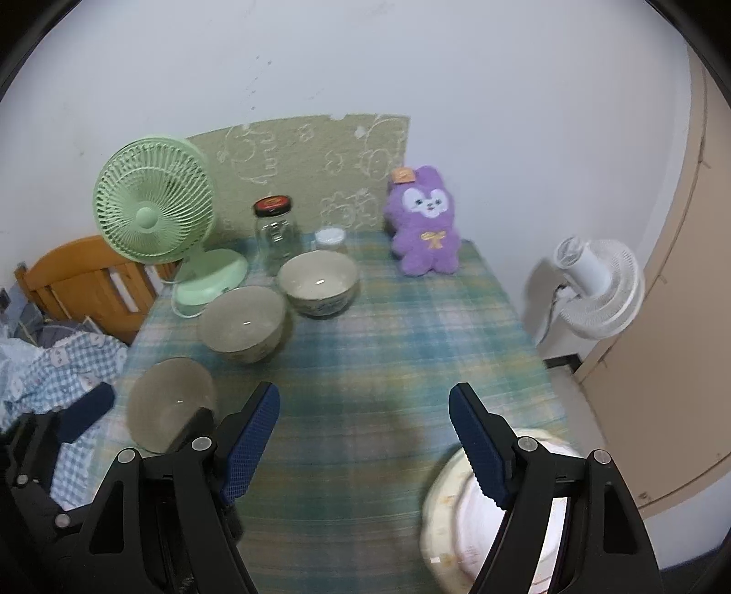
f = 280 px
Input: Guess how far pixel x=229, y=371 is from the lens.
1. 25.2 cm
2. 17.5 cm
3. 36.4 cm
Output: 3
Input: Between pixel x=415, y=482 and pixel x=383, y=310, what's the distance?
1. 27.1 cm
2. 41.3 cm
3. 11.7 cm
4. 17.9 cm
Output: 1
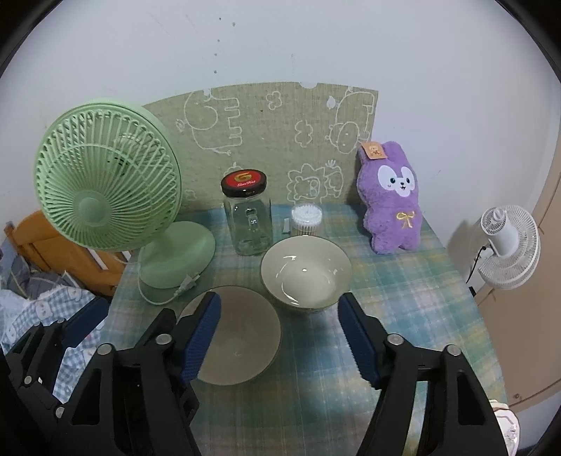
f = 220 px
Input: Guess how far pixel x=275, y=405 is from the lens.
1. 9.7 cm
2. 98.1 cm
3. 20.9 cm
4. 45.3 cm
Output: 3
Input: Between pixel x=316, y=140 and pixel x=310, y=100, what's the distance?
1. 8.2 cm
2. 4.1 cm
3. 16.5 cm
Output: 1
